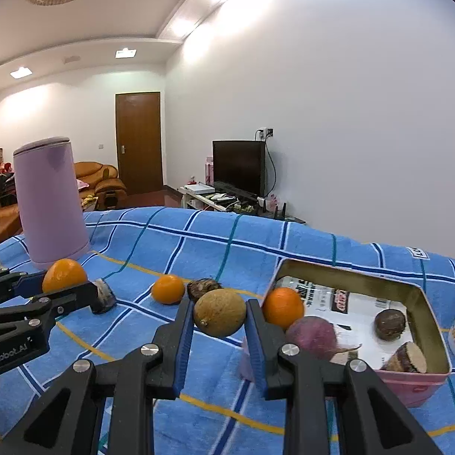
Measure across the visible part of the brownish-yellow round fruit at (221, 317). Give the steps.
True span ≈ 2.5 cm
Endpoints: (211, 291), (229, 336)
Apparent span = √((229 − 211)² + (336 − 291)²) = 48 px
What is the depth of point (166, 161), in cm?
415.5
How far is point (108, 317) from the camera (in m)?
0.243
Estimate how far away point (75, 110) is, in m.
3.010
